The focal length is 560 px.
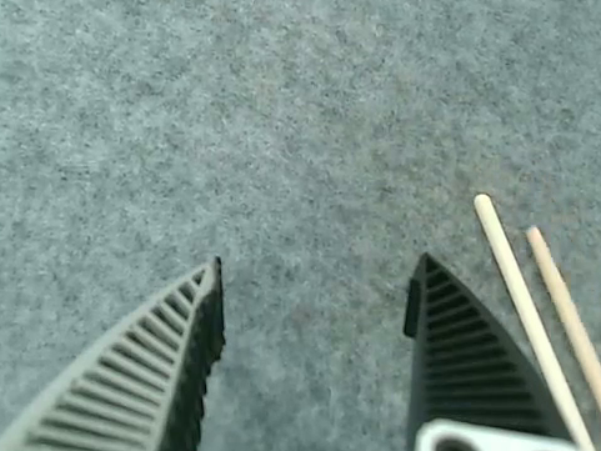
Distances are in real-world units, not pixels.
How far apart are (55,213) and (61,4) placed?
68mm

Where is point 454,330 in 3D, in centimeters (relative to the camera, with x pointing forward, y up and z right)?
(10.4, -1.9, 2.8)

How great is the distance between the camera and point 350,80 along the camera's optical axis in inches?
7.57

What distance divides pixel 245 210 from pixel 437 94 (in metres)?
0.08

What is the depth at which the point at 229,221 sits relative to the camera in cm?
16.7

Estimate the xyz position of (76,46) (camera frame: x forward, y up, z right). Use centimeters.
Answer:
(17.0, 5.4, -6.8)

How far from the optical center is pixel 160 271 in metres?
0.16

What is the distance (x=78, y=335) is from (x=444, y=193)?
4.76 inches

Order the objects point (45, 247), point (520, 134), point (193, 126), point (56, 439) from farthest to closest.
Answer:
1. point (520, 134)
2. point (193, 126)
3. point (45, 247)
4. point (56, 439)

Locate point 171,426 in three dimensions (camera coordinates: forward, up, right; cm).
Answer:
(8.7, -3.0, -2.0)

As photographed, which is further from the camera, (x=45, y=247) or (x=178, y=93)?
(x=178, y=93)

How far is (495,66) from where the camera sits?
21.1 centimetres

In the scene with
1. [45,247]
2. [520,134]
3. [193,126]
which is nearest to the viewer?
[45,247]

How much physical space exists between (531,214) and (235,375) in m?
0.12

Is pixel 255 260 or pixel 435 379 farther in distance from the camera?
pixel 255 260

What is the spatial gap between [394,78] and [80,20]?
0.344ft

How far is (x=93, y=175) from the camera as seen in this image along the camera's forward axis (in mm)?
161

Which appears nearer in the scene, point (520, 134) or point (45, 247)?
point (45, 247)

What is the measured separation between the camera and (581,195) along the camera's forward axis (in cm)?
20.4

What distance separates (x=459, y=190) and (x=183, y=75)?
99 millimetres

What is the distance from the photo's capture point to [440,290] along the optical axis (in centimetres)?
11.5

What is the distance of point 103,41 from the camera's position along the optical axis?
17.2cm

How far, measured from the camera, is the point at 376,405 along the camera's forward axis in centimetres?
16.4
